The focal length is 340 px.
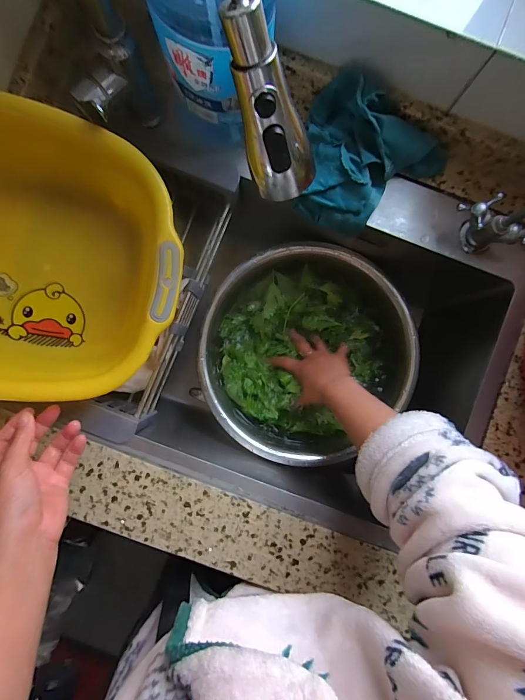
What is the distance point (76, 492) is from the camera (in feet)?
1.348

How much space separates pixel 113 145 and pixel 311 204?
229 mm

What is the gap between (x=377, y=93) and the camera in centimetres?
37.2

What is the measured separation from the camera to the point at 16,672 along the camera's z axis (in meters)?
0.254

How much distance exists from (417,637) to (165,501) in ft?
0.953

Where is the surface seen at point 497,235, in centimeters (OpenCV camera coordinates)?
(27.6, -13.4, 39.6)

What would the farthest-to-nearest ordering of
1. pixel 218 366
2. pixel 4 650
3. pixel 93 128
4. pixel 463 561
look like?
pixel 218 366 > pixel 93 128 > pixel 4 650 > pixel 463 561

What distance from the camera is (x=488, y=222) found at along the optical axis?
1.286 ft

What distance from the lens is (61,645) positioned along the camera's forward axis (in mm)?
1077

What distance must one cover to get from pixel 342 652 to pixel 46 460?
319mm

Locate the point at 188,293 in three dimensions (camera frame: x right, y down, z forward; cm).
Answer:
(-9.6, -7.3, 43.7)

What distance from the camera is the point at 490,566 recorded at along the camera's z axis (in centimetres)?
19.8

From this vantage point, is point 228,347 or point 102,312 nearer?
point 102,312

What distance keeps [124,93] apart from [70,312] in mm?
260

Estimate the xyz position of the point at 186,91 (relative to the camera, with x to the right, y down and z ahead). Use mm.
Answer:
(-80, -271, 356)

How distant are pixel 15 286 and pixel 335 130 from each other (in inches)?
16.95

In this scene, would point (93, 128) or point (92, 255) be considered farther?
point (92, 255)

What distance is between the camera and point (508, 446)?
428 millimetres

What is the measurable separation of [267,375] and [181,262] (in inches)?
10.49

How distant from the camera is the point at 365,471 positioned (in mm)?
326

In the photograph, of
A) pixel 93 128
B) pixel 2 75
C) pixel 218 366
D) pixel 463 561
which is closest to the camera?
pixel 463 561

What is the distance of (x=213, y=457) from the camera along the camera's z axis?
0.579 m

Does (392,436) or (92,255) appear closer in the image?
(392,436)
